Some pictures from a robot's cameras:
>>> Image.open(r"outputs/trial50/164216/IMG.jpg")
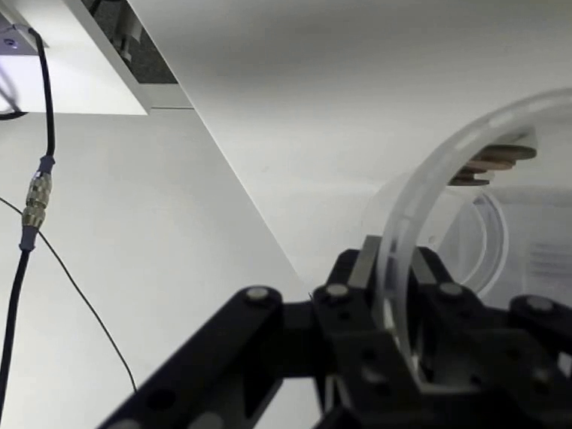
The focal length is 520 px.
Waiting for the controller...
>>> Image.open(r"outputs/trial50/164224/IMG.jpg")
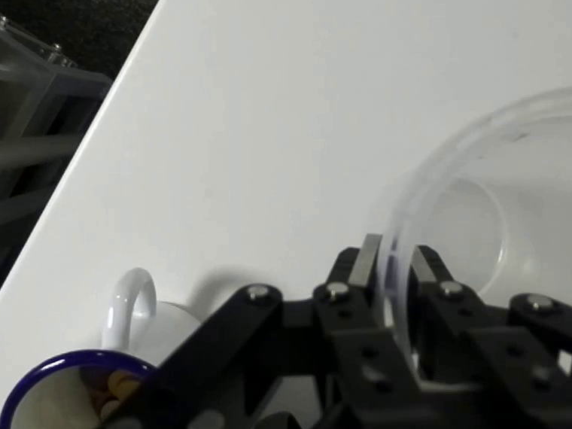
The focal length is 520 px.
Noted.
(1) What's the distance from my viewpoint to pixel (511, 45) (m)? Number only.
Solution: 0.269
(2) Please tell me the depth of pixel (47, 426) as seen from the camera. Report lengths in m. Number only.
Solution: 0.259
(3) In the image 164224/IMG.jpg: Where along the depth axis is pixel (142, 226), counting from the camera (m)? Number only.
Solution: 0.293
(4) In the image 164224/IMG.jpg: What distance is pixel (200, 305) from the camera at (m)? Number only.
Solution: 0.302
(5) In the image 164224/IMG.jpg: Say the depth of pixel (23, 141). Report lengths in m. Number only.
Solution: 0.704
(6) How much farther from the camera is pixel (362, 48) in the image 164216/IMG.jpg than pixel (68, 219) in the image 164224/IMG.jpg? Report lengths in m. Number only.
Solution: 0.070
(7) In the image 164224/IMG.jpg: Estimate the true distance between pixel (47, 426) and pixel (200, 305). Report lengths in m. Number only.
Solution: 0.097
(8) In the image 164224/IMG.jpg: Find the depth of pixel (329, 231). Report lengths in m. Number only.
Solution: 0.291
